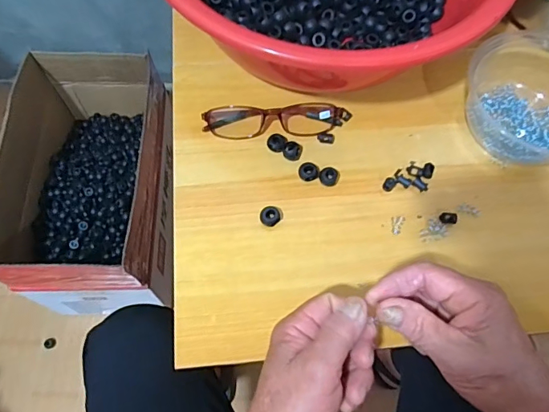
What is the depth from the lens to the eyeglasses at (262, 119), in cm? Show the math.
Opposite edges: (203, 123), (352, 116)
Real size across the view: about 14.6 cm
Apparent size = sqrt((352 - 203)^2 + (123 - 116)^2) = 149 px
Focal length: about 450 px
Distance = focal length * real size / apparent size = 450 * 14.6 / 149 = 44.1 cm
